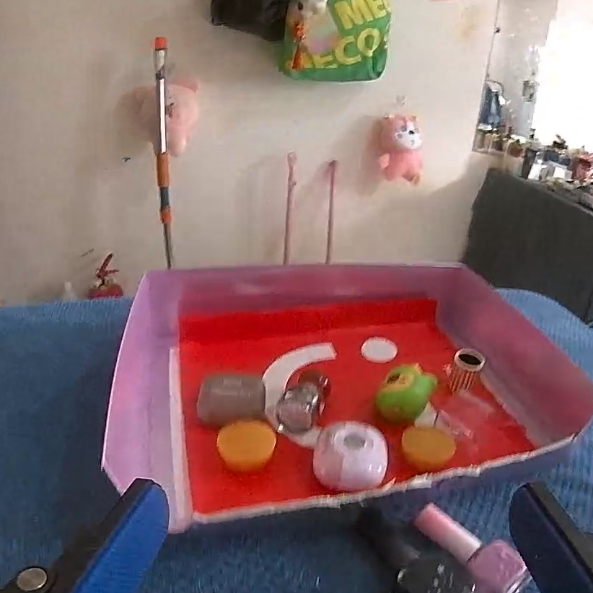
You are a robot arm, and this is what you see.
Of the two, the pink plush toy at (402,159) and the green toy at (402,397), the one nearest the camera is the green toy.
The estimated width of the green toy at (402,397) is 3.4 centimeters.
